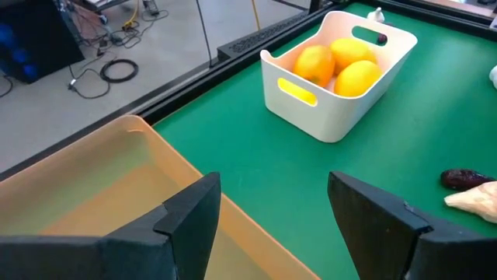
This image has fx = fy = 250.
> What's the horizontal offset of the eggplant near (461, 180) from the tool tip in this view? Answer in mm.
Right by 216 mm.
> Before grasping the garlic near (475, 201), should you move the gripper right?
Yes.
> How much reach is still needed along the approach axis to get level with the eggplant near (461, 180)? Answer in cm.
Around 14.2 cm.
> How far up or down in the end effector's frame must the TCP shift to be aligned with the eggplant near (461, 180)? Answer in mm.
Down by 74 mm.
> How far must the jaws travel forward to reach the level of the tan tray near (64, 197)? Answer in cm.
Around 12.0 cm.
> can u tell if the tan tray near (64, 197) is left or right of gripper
Left.
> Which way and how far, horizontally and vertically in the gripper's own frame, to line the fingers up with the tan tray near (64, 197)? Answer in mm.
Left by 198 mm, then down by 83 mm.
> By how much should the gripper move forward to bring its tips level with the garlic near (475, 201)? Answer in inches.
Around 4.7 in.
